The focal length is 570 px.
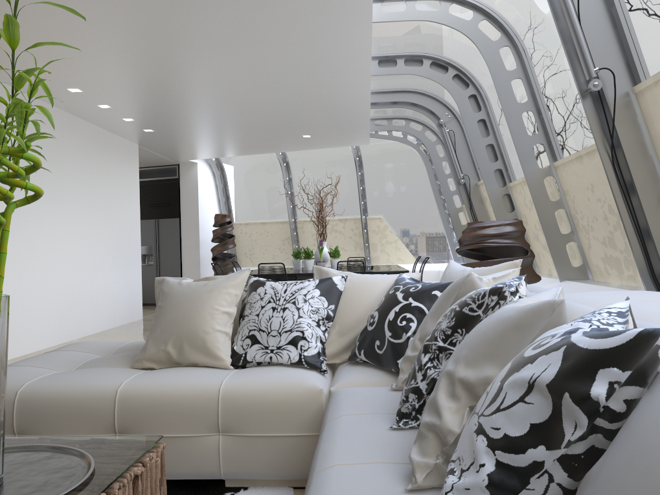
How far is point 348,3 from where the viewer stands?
14.2 feet

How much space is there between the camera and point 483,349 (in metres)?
1.35

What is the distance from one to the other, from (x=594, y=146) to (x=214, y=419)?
123 inches

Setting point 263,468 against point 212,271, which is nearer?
point 263,468

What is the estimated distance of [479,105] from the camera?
6556 millimetres

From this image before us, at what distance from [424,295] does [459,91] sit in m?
4.49

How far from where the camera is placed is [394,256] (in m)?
11.8

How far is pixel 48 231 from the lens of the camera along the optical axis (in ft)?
22.3

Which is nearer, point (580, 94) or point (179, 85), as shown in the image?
point (580, 94)

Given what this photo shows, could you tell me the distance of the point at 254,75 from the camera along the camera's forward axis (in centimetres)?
601

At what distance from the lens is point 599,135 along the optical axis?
340 centimetres

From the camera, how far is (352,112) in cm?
774

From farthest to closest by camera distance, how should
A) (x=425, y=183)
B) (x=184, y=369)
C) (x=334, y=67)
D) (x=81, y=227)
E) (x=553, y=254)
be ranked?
(x=425, y=183) > (x=81, y=227) > (x=334, y=67) > (x=553, y=254) > (x=184, y=369)

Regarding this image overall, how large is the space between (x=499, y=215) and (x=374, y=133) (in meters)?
4.26

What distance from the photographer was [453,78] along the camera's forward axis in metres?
6.58

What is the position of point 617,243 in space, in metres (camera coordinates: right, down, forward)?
(2.08, -0.03, 4.15)

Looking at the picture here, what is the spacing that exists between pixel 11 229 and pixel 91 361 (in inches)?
147

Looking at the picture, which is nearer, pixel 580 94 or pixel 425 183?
pixel 580 94

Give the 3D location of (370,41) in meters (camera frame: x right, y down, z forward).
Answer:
(0.36, -1.84, 5.12)

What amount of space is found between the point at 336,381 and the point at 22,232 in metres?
5.11

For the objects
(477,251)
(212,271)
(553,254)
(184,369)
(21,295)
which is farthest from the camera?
(212,271)

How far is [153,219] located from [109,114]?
465 centimetres

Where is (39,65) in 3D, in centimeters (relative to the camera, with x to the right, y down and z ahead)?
(-279, -175, 553)
